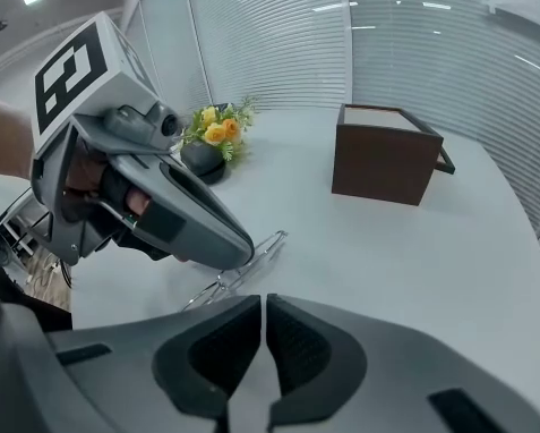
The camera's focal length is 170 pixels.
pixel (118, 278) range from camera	17 cm
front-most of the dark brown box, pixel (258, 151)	the dark brown box
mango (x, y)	not visible
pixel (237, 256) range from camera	11 cm
